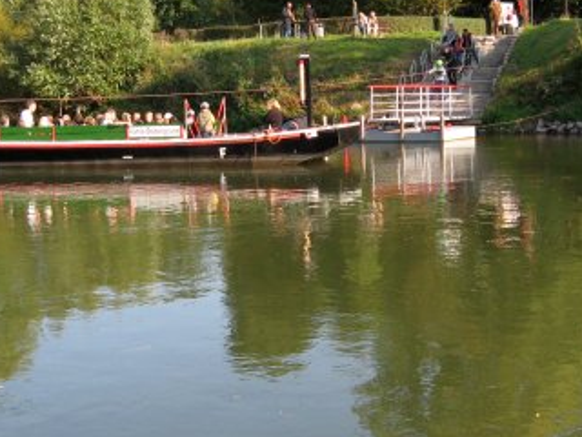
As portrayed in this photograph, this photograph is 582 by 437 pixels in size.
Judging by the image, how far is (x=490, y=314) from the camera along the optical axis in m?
10.8

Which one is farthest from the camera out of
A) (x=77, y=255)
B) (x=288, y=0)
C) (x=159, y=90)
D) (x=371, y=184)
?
(x=288, y=0)

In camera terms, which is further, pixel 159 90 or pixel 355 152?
pixel 159 90

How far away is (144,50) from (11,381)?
126ft

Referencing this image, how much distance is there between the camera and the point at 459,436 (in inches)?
298

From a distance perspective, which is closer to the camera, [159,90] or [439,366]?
[439,366]

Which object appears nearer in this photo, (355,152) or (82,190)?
(82,190)

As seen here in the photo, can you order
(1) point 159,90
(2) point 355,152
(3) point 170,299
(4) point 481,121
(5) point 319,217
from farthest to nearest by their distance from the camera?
(1) point 159,90 > (4) point 481,121 > (2) point 355,152 > (5) point 319,217 > (3) point 170,299

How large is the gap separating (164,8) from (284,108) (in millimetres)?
23862

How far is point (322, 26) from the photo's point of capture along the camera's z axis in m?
47.5

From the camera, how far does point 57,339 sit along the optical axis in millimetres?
10546

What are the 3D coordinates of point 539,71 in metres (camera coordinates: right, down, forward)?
(9.06, -5.34, 38.38)

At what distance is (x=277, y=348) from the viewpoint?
9.89m

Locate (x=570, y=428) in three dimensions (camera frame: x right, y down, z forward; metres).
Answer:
(1.98, 1.49, 7.62)

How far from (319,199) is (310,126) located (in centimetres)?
765

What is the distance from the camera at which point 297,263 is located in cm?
1387

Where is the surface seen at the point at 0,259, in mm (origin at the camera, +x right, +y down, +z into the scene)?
(-4038, 563, 14955)

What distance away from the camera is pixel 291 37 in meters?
47.5

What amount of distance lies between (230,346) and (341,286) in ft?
8.60

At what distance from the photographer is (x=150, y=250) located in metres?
15.4

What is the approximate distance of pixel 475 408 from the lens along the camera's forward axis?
8.07 metres

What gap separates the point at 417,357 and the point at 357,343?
0.72 meters

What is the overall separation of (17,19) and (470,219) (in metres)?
34.5
